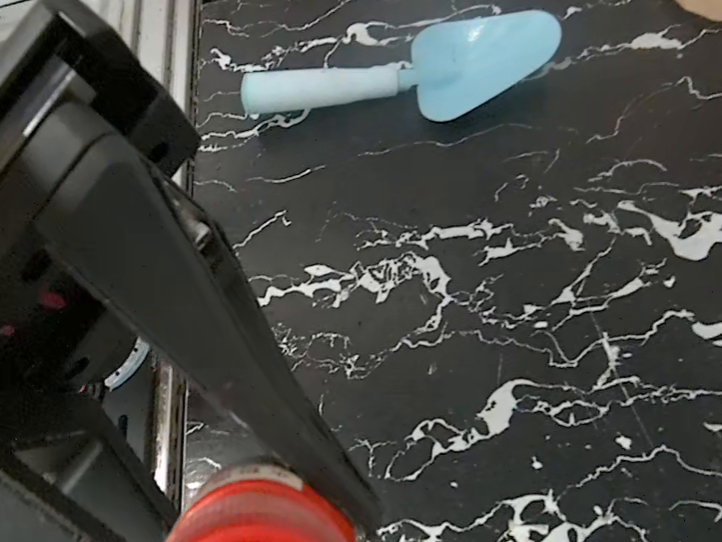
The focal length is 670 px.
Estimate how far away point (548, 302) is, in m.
0.362
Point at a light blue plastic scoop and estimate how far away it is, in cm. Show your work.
Pixel: (471, 53)
Edge pixels: (296, 110), (559, 41)
Apparent span = sqrt((559 - 296)**2 + (110 - 41)**2) = 272 px
Physical span ~ 16.2 cm
Depth = focal length * physical span / apparent span = 670 * 16.2 / 272 = 39.9 cm
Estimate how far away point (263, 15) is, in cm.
49.9
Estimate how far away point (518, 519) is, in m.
0.325
